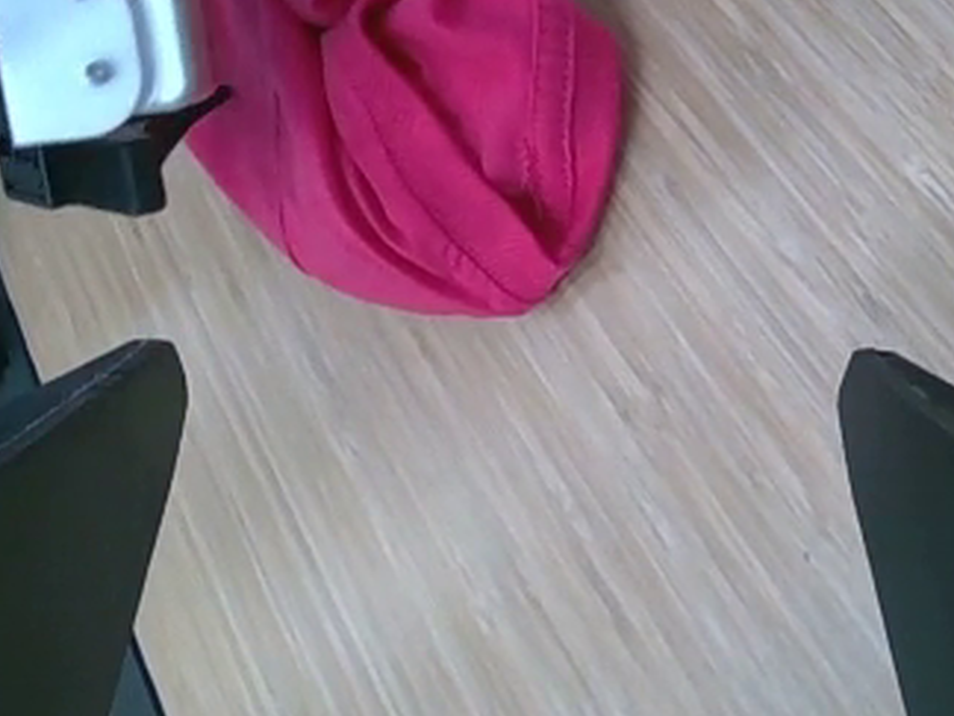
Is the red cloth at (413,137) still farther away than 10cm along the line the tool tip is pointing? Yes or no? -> Yes
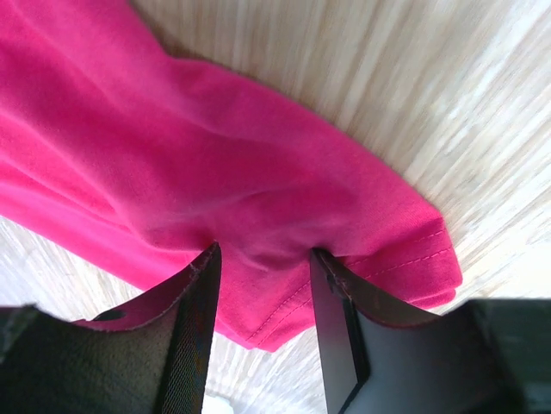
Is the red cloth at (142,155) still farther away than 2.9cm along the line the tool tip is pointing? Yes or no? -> No
